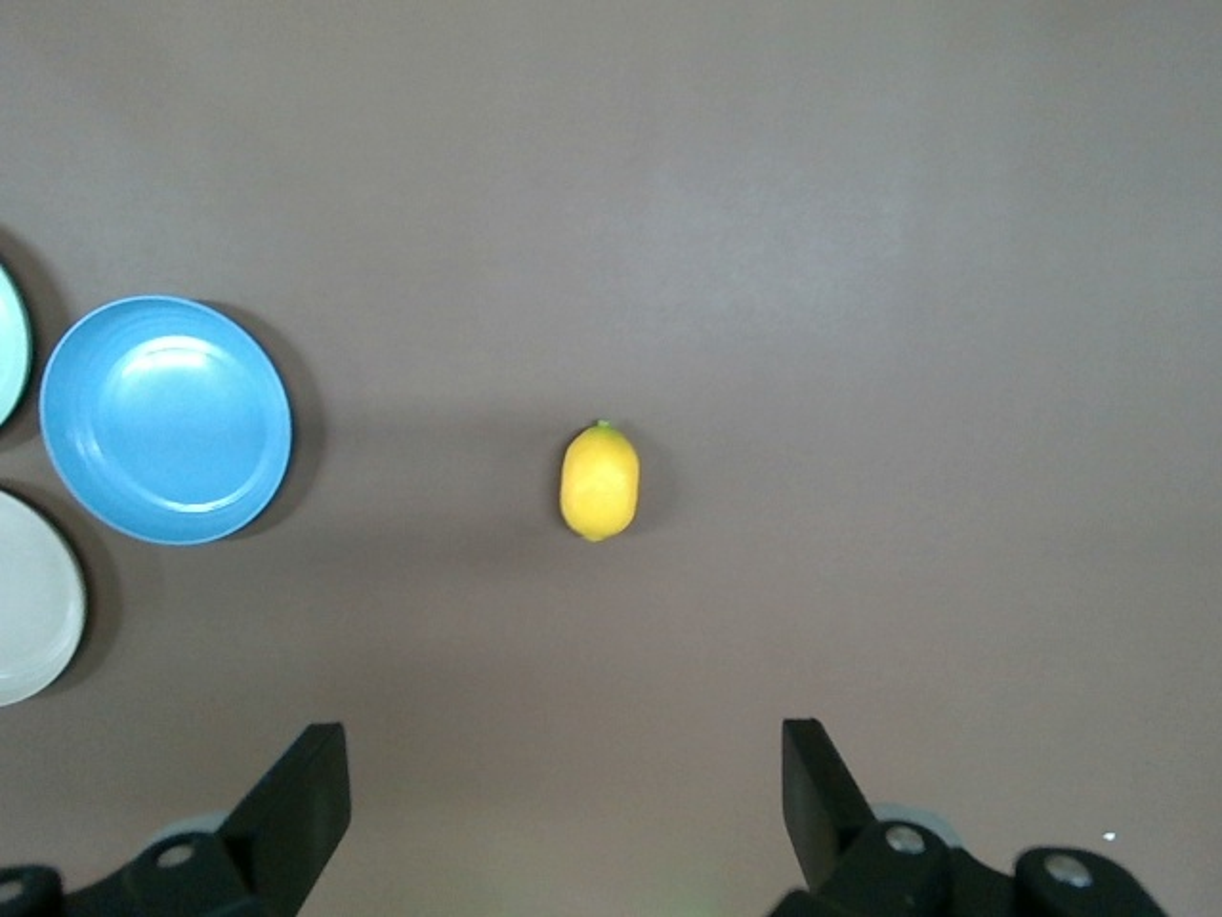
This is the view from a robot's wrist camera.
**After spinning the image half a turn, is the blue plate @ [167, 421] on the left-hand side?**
No

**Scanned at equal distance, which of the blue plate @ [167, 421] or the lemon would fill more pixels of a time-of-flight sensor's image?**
The blue plate

